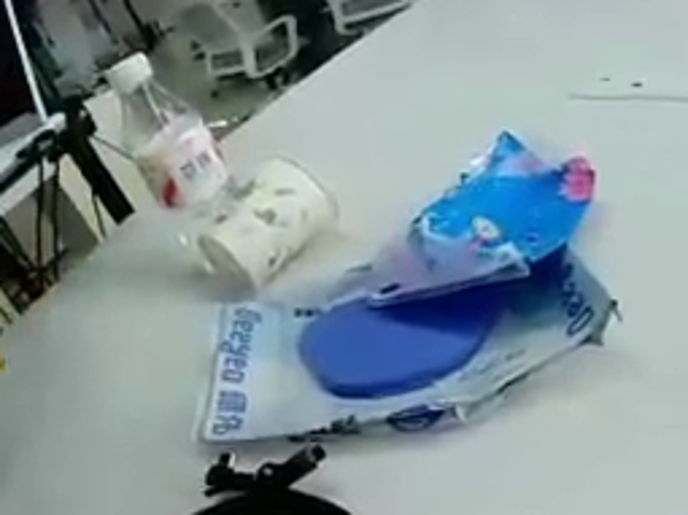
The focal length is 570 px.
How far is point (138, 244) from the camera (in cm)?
57.0
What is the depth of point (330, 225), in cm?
39.9
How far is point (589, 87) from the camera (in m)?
0.415
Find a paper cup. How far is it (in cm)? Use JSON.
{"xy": [284, 208], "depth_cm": 37.3}
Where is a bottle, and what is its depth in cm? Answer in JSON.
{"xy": [171, 141], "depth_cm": 37.6}
